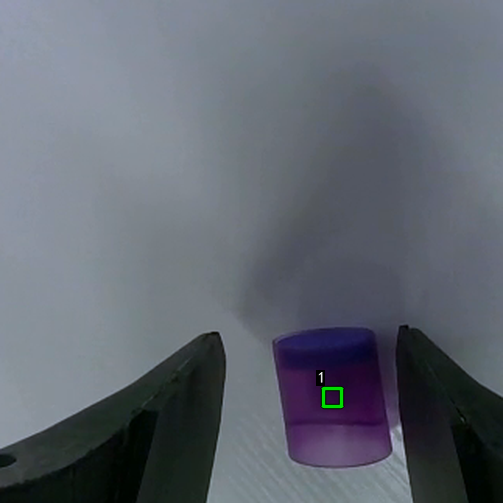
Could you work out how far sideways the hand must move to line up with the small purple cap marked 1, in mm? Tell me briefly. Best guess: 5 mm right.
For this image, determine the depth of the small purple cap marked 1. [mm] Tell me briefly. Depth: 141 mm.
